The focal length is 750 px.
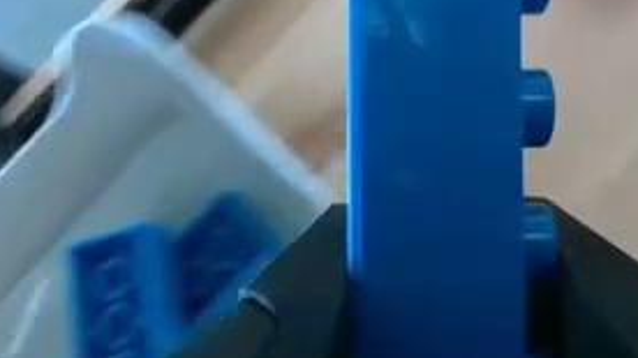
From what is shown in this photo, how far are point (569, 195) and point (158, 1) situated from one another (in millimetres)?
197

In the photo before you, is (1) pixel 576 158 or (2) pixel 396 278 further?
(1) pixel 576 158

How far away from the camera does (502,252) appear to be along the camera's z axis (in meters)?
0.083

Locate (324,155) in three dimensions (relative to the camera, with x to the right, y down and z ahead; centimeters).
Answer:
(0.3, -1.0, 30.9)

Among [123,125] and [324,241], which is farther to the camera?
[123,125]

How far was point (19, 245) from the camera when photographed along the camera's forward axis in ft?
1.054

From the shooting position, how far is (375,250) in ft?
0.274

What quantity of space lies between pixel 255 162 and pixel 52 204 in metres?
0.085

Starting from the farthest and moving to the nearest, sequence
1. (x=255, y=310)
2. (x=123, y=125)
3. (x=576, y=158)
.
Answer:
(x=123, y=125) → (x=576, y=158) → (x=255, y=310)

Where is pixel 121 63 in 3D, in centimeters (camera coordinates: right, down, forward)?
(-7.4, -4.4, 28.4)

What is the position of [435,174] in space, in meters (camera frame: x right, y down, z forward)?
(0.013, -0.001, 0.084)

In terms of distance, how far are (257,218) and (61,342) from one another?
0.327 feet

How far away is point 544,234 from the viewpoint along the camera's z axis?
0.287 feet

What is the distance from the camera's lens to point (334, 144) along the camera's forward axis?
310 mm

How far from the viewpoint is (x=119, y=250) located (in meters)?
0.285

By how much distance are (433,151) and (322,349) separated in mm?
28

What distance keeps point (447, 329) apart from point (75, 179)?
261mm

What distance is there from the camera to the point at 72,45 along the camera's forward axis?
0.265 m

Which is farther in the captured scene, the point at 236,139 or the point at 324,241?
the point at 236,139

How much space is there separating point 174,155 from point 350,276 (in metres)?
0.256

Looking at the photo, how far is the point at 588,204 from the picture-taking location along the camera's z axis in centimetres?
27.4

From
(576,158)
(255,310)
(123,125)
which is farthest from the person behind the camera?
(123,125)

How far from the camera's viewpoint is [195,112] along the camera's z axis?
1.080ft
